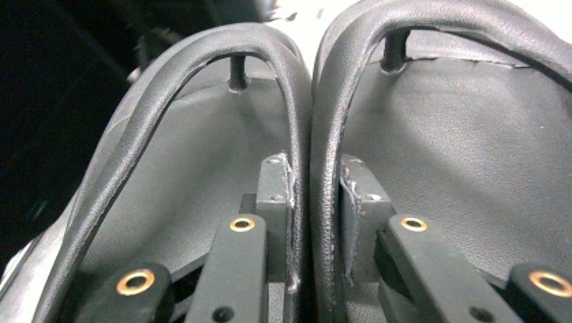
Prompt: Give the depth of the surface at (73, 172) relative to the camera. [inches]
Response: Maybe 44.9 in.

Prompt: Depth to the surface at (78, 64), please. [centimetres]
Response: Depth: 104.5 cm.

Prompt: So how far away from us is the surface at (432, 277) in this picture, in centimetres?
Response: Maybe 5.6 cm.

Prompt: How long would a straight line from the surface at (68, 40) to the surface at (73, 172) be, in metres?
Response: I get 0.485 m.

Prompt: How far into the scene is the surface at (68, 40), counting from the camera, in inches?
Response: 39.1 in, roughly.

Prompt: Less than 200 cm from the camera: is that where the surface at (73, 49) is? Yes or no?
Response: yes

